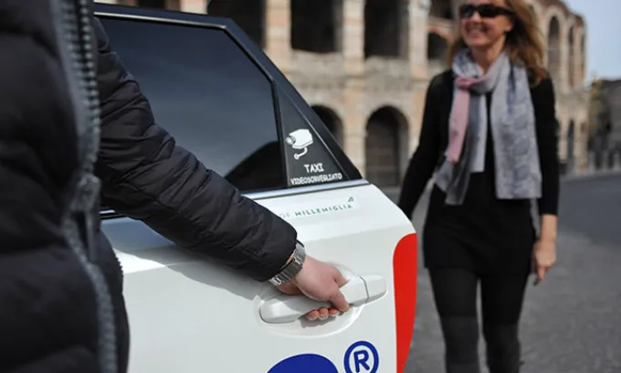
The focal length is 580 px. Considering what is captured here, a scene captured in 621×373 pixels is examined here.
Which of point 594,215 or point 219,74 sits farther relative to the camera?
point 594,215

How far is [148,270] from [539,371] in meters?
3.04

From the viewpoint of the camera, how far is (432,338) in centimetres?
420

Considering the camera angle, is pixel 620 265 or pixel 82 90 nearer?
pixel 82 90

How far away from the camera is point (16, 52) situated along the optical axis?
74cm

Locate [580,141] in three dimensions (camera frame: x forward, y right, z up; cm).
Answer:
(2914, 1346, 226)

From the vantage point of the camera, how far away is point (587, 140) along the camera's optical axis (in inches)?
1278

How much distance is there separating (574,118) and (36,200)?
30807mm

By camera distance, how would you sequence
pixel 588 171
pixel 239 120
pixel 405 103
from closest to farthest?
1. pixel 239 120
2. pixel 405 103
3. pixel 588 171

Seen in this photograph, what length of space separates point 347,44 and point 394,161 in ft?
14.6

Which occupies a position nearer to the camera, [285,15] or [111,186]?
[111,186]

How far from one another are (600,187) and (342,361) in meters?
18.4

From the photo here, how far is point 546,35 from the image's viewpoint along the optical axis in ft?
85.8

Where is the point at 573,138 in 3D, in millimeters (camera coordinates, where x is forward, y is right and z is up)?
(28500, 12812, 2340)

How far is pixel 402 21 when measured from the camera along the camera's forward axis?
1886 centimetres

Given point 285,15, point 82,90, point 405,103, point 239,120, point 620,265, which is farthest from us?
point 405,103

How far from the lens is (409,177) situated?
9.00 ft

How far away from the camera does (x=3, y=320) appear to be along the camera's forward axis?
73 centimetres

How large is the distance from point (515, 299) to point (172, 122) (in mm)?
1679

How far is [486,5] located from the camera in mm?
2461

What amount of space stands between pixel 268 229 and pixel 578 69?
3197 centimetres

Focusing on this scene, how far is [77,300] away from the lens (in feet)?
2.54

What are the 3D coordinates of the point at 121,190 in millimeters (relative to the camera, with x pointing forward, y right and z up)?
(1122, -364, -8)
